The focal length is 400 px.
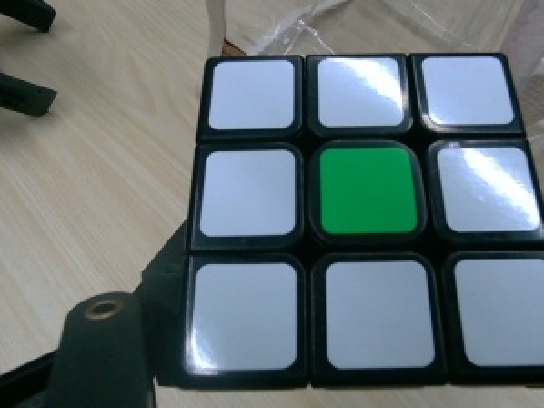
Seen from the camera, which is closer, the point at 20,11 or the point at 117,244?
the point at 117,244

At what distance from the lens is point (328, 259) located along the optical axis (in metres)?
0.07

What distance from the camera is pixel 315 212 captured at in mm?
72

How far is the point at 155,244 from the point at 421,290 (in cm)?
21.2

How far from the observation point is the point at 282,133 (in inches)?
3.12

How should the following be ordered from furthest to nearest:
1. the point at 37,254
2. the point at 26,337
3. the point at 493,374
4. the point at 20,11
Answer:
1. the point at 20,11
2. the point at 37,254
3. the point at 26,337
4. the point at 493,374

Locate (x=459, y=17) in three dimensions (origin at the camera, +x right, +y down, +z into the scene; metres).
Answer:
(0.172, -0.172, 0.346)

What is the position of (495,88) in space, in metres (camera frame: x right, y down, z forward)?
(0.047, -0.024, 0.078)

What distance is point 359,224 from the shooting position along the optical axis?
0.07m

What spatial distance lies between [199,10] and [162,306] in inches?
13.69

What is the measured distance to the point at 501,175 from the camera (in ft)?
0.23

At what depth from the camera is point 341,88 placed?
82 millimetres

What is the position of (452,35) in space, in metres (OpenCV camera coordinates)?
(0.159, -0.149, 0.334)

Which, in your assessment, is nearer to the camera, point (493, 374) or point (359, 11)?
point (493, 374)

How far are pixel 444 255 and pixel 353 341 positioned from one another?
0.02m

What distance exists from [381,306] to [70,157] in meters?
0.28

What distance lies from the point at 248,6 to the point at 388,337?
1.182ft

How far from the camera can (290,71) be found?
0.279ft

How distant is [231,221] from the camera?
0.07 metres

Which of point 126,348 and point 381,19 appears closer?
point 126,348

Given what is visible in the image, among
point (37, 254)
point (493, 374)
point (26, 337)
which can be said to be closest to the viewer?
point (493, 374)

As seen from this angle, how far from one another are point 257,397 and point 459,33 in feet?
1.09

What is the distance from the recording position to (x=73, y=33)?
35.3cm
